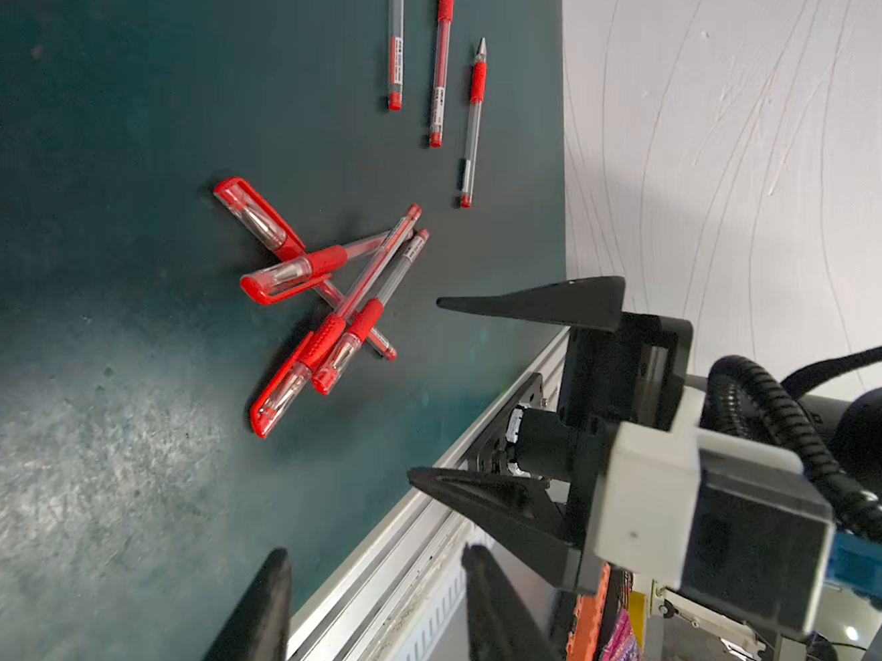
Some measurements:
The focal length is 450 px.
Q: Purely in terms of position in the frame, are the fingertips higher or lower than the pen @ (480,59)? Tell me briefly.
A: In the frame, the fingertips appear lower than the pen @ (480,59).
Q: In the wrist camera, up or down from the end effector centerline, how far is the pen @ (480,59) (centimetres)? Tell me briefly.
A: Should be 10.2cm up.
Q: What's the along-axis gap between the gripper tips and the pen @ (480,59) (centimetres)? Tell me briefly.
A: Approx. 36.5cm.
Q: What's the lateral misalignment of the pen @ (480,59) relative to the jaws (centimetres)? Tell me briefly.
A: 8.6cm right, more or less.
